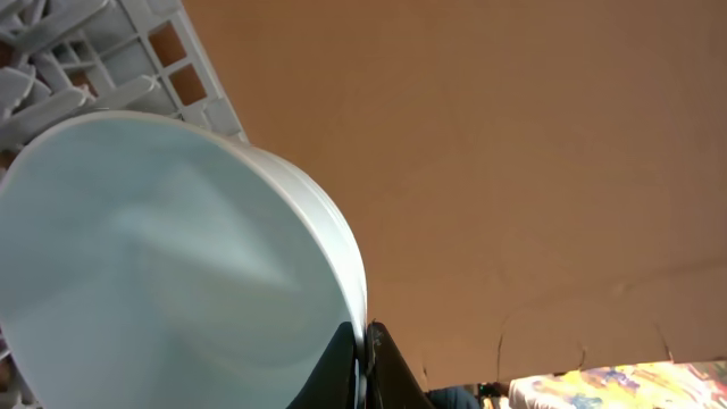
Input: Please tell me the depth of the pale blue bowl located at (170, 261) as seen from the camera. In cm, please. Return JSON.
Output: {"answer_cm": 13.1}
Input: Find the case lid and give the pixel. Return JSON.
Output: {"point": null}
